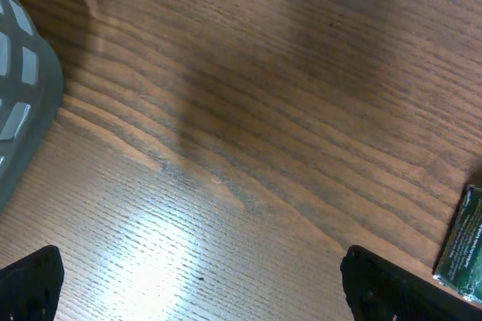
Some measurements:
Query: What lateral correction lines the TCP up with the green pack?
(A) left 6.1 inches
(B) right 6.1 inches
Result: B
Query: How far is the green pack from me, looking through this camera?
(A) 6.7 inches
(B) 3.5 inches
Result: A
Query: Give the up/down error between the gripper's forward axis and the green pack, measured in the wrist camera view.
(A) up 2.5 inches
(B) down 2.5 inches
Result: B
